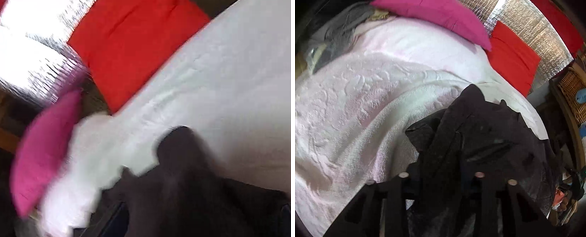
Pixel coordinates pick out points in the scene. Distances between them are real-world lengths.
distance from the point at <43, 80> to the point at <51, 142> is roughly 42.5 centimetres
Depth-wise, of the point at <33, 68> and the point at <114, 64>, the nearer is the point at <114, 64>.
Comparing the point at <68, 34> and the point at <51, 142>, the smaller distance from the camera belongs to the point at <51, 142>.
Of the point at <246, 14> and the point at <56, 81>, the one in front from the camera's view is the point at <246, 14>.
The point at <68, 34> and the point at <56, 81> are 22.0 centimetres apart.
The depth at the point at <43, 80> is 88.7 centimetres.
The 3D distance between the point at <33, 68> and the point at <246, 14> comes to 83.6 centimetres.
